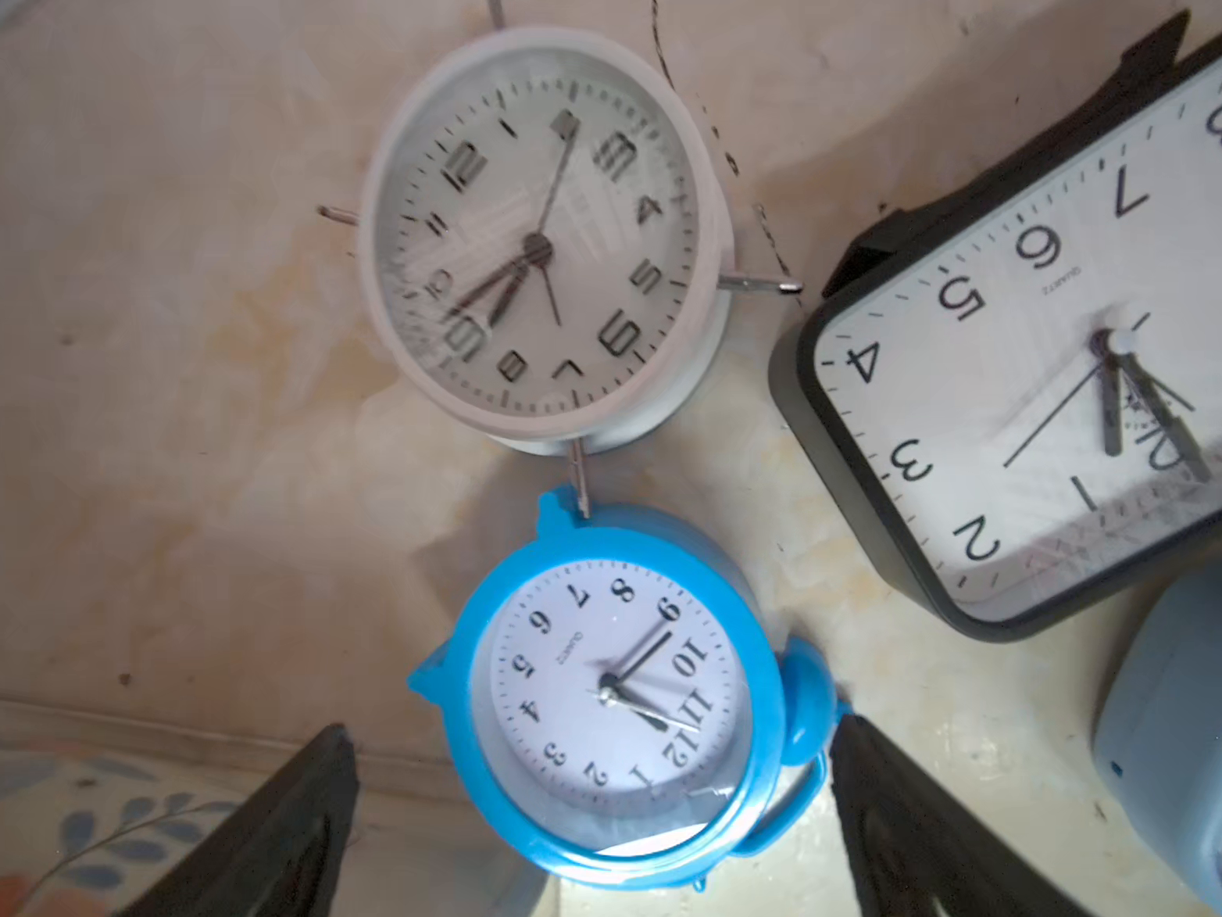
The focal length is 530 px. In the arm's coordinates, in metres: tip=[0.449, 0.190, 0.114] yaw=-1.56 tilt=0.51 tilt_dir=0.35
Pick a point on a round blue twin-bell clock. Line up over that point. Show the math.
Round blue twin-bell clock: pixel (623, 715)
Spot straight below the gripper: (630, 636)
Error right in the picture: about -0.001 m
Error up in the picture: about -0.025 m
Picture right, in the arm's axes = (cos(yaw), sin(yaw)) = (cos(-1.56), sin(-1.56)) = (0.011, -1.000)
Picture up, in the arm's axes = (-sin(yaw), cos(yaw)) = (1.000, 0.011)
Move = error right * picture right + error up * picture up = -0.001 * (0.011, -1.000) + (-0.025) * (1.000, 0.011) = (-0.025, 0.001) m
Target = tip + move = (0.449, 0.190) + (-0.025, 0.001) = (0.424, 0.191) m
Length of the move = sqrt((-0.025)^2 + 0.001^2) = 0.025 m
Lined up before moving (within 0.02 m)? 0.025 >= 0.02, so no
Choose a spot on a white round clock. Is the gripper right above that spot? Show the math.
White round clock: pixel (544, 234)
Spot straight below the gripper: (630, 636)
Error right in the picture: about -0.023 m
Error up in the picture: about 0.113 m
Picture right, in the arm's axes = (cos(yaw), sin(yaw)) = (cos(-1.56), sin(-1.56)) = (0.011, -1.000)
Picture up, in the arm's axes = (-sin(yaw), cos(yaw)) = (1.000, 0.011)
Move = error right * picture right + error up * picture up = -0.023 * (0.011, -1.000) + 0.113 * (1.000, 0.011) = (0.113, 0.024) m
Target = tip + move = (0.449, 0.190) + (0.113, 0.024) = (0.562, 0.214) m
Length of the move = sqrt(0.113^2 + 0.024^2) = 0.116 m
Lined up (within 0.02 m)? 0.116 >= 0.02, so no
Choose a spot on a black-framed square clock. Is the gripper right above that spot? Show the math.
Black-framed square clock: pixel (1081, 340)
Spot straight below the gripper: (630, 636)
Error right in the picture: about 0.121 m
Error up in the picture: about 0.082 m
Picture right, in the arm's axes = (cos(yaw), sin(yaw)) = (cos(-1.56), sin(-1.56)) = (0.011, -1.000)
Picture up, in the arm's axes = (-sin(yaw), cos(yaw)) = (1.000, 0.011)
Move = error right * picture right + error up * picture up = 0.121 * (0.011, -1.000) + 0.082 * (1.000, 0.011) = (0.083, -0.120) m
Target = tip + move = (0.449, 0.190) + (0.083, -0.120) = (0.532, 0.070) m
Length of the move = sqrt(0.083^2 + (-0.120)^2) = 0.146 m
Lined up (within 0.02 m)? 0.146 >= 0.02, so no
